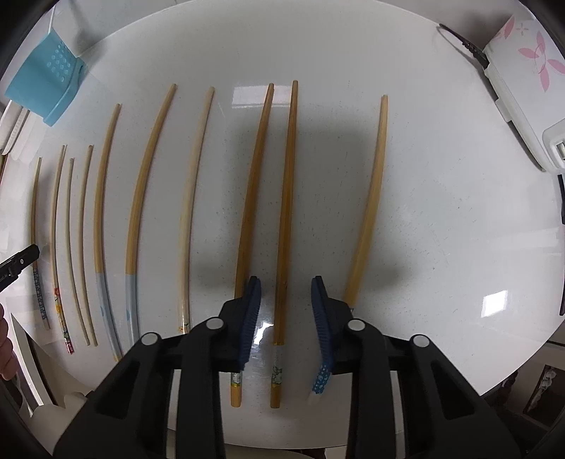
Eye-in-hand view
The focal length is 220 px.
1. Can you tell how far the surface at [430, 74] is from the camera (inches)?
6.0
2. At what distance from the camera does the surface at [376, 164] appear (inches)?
5.4
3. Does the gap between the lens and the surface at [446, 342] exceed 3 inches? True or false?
true
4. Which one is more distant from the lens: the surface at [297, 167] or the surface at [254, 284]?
surface at [297, 167]
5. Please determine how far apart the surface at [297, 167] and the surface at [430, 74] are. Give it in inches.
7.8
